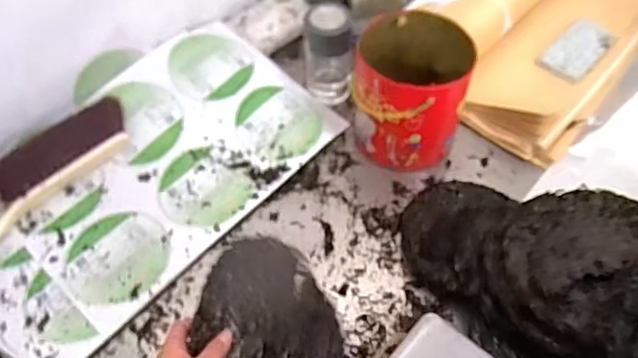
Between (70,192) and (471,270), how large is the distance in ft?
1.897

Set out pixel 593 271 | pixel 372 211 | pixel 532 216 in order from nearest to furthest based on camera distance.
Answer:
pixel 593 271
pixel 532 216
pixel 372 211

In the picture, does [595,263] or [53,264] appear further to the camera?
[53,264]

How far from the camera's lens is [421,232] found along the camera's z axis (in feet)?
2.471

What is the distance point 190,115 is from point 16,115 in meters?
0.245

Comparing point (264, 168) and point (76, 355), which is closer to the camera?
point (76, 355)

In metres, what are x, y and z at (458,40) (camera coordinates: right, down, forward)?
(0.205, -0.204, 0.793)

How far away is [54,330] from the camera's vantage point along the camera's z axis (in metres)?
0.695

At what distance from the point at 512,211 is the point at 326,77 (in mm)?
393

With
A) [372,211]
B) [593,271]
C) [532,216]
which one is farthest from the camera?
[372,211]

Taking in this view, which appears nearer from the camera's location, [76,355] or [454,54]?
[76,355]

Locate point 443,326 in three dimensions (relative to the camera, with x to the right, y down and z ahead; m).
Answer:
(0.124, 0.146, 0.538)

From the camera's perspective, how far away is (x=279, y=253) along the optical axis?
0.656 metres

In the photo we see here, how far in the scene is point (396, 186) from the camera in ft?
2.727

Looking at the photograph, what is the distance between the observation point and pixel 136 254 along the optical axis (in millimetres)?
755

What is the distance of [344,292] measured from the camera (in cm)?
73.7

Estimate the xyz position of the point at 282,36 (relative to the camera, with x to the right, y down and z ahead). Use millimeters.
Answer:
(-64, -256, 971)

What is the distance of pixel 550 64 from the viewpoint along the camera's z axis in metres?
0.937

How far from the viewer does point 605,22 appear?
0.971 m

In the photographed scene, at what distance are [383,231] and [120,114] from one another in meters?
0.435

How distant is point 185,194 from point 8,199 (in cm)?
23.6

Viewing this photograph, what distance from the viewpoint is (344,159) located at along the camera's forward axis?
0.859 m

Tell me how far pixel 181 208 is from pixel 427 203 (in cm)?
36.2
